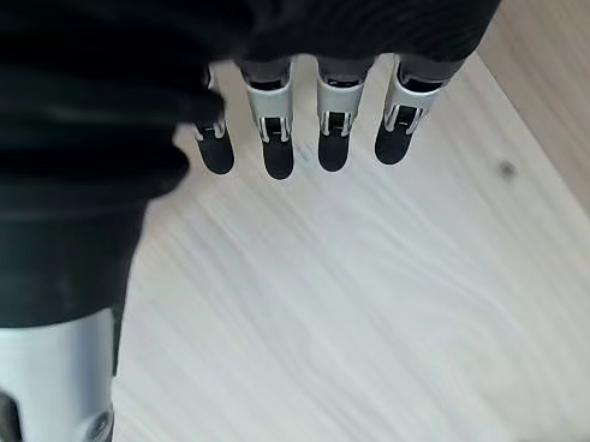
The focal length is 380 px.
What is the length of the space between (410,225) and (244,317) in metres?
0.152

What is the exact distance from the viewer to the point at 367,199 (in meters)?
0.306

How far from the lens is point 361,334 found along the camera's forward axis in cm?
31.3

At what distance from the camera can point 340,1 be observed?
0.217 ft

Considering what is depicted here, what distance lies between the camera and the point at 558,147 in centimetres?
31.5

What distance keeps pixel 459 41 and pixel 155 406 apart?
1.052 ft

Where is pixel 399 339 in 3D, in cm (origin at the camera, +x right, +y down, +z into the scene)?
(8.7, 9.9, 31.7)

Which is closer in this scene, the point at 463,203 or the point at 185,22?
the point at 185,22

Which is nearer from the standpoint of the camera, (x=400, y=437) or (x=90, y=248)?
(x=90, y=248)

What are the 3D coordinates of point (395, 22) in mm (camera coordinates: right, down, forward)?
(18, -35, 72)

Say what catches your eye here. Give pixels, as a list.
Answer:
- bare wooden shelf (359, 332)

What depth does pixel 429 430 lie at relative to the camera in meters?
0.320

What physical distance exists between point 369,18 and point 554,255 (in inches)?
12.83

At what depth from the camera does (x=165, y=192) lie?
0.202 feet

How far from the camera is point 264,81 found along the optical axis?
0.128 m

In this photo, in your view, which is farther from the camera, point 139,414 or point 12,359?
point 139,414

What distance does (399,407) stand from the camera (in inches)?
12.54

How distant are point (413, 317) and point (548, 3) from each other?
0.762 ft
